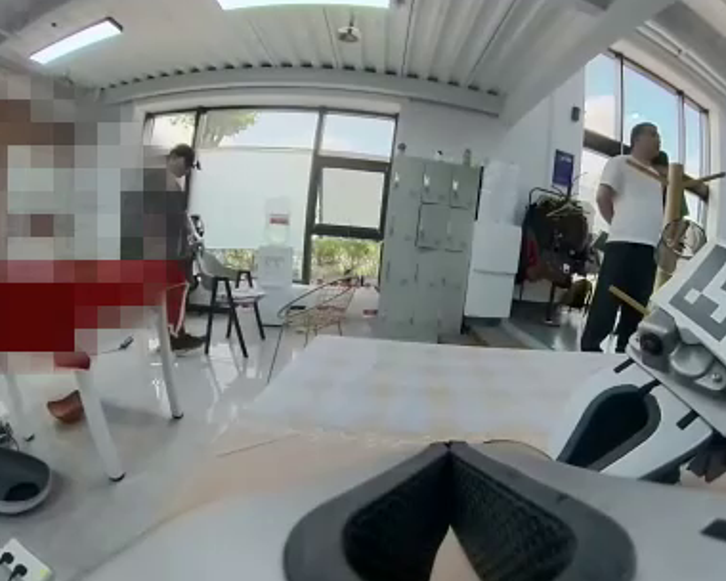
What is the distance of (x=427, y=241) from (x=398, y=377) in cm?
261.0

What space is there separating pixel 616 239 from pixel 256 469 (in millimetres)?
1935

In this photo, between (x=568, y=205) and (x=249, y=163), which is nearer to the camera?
(x=568, y=205)

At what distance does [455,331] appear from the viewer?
116.92 inches

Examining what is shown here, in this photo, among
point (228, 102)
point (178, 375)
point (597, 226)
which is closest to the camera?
point (178, 375)

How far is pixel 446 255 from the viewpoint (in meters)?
2.845

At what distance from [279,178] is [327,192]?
2.030ft

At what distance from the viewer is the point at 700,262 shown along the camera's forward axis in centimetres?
10.1

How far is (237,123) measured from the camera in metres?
3.488

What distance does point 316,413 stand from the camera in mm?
285

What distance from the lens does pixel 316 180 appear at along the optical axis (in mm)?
3519

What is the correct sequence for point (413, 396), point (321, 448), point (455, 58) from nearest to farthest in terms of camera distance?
point (321, 448), point (413, 396), point (455, 58)

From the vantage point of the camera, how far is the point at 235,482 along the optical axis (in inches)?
7.45

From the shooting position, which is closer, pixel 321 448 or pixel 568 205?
pixel 321 448

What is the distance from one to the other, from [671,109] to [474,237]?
5148 mm

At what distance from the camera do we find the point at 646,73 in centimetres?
278.6

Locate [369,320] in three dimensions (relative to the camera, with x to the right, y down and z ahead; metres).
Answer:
(0.066, 0.319, 3.146)

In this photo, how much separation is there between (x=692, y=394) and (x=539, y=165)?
3.898m

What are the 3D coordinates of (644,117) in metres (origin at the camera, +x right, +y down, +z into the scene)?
(4.475, -3.102, 2.955)

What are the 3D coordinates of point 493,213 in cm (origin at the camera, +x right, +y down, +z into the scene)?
(131.6, -82.5, 272.1)

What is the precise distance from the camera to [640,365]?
131mm

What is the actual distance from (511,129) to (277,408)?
12.826 ft

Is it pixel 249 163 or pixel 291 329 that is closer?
pixel 291 329
